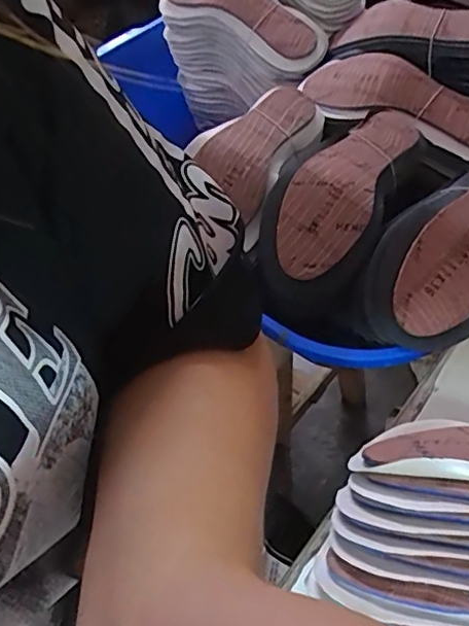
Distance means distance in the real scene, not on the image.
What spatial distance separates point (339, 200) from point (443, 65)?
241 mm

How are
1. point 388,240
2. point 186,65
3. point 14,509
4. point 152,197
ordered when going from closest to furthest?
point 14,509 < point 152,197 < point 388,240 < point 186,65

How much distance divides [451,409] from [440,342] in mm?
58

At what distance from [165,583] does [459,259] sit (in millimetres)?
414

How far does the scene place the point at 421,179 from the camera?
64.9 cm

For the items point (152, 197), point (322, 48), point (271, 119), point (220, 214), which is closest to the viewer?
point (152, 197)

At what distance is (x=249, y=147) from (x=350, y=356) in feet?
0.738

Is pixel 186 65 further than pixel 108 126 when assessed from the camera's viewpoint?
Yes

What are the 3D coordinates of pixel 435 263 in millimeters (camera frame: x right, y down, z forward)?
(167, -41, 481)

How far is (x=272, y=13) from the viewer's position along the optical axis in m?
0.687

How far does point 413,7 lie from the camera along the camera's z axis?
64.0 cm

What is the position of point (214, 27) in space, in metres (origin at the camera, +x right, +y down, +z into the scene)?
(-0.025, -0.358, 0.717)

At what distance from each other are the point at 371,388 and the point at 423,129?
2.796 feet

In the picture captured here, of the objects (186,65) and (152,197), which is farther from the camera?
(186,65)

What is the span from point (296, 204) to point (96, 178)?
0.957 ft

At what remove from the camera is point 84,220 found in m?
0.253

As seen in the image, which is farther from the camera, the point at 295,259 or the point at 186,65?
the point at 186,65

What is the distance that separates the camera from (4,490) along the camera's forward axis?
19.6cm

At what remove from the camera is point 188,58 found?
0.784 meters

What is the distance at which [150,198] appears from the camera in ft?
0.892

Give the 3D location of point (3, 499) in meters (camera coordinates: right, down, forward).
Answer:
(-0.079, 0.064, 0.196)

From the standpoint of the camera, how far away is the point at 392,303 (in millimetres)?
486

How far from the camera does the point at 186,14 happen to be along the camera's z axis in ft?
2.406
